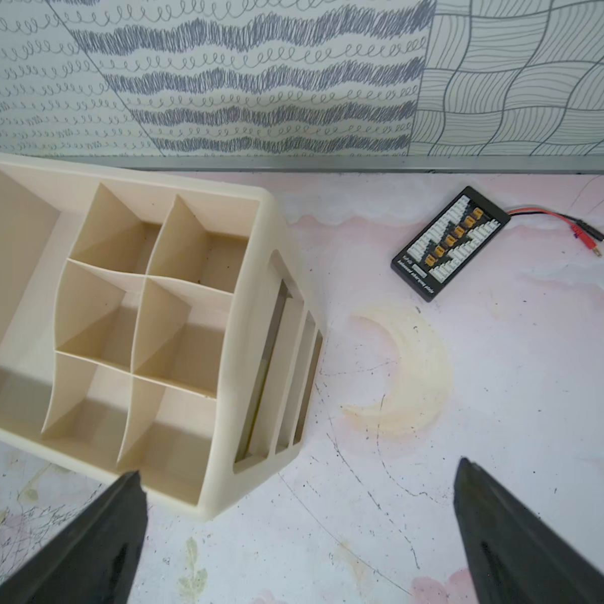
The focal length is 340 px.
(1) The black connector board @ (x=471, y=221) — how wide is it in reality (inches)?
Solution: 2.6 inches
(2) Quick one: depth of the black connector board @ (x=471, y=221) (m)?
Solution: 0.429 metres
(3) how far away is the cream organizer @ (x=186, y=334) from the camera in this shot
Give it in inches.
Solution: 8.7 inches
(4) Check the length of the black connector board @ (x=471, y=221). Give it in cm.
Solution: 14.6 centimetres
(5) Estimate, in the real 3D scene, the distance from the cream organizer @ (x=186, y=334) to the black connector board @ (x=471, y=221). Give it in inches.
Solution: 14.8 inches
